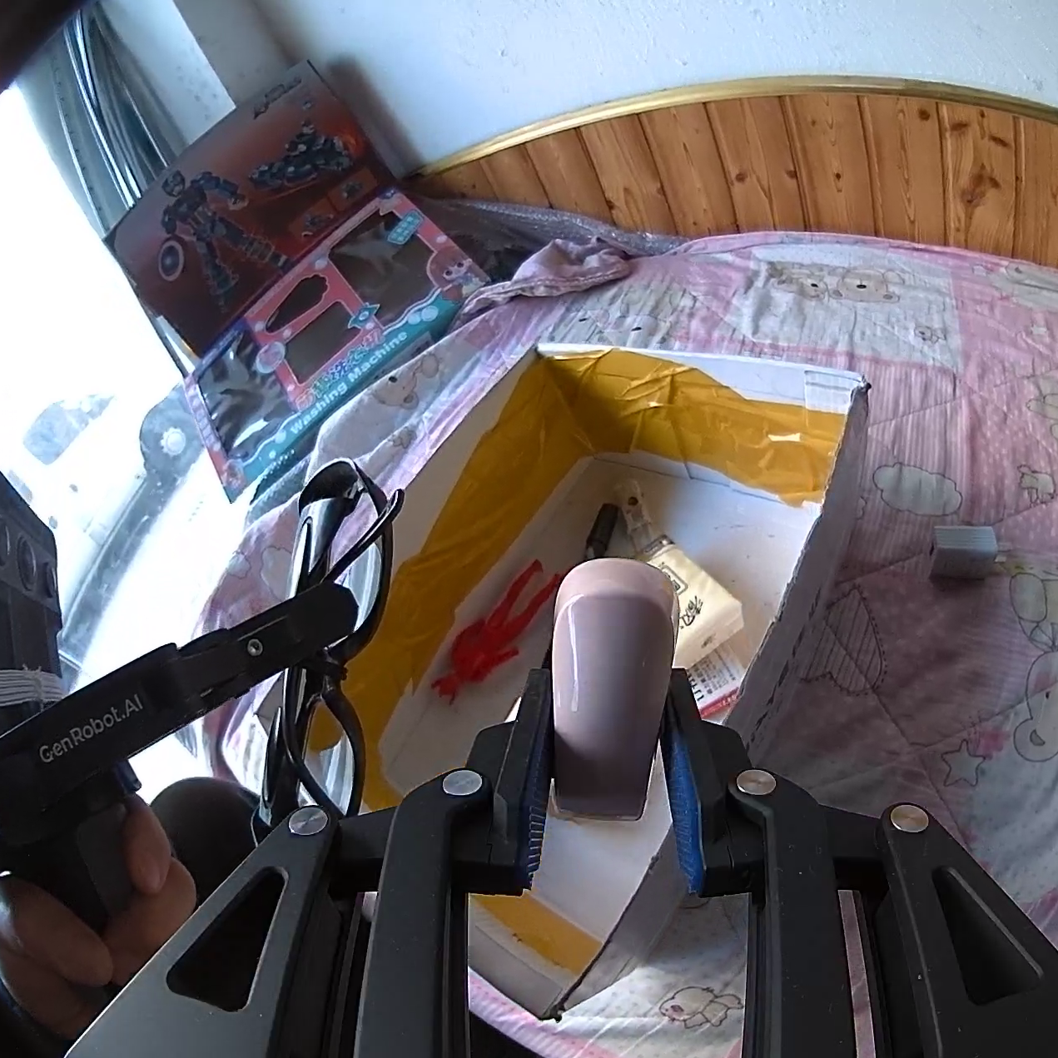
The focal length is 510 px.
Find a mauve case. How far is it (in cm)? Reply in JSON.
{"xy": [612, 674], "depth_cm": 9.4}
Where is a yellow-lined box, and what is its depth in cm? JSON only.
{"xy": [826, 533], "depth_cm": 20.4}
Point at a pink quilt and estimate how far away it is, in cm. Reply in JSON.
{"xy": [1024, 664], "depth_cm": 22.0}
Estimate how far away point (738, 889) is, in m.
0.07
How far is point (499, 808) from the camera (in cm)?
7.4
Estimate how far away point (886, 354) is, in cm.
39.1
